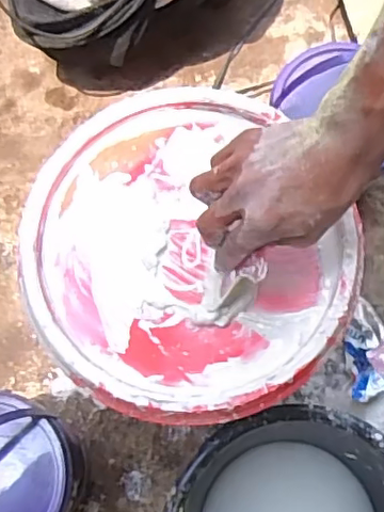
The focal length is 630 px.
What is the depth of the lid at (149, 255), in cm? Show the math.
Opposite edges: (16, 255), (363, 255)
Actual size ~ 31.1 cm
Size in pixels = 363 - 16 = 347 px
Distance from the camera = focal length * actual size / size in pixels = 630 * 31.1 / 347 = 56.5 cm
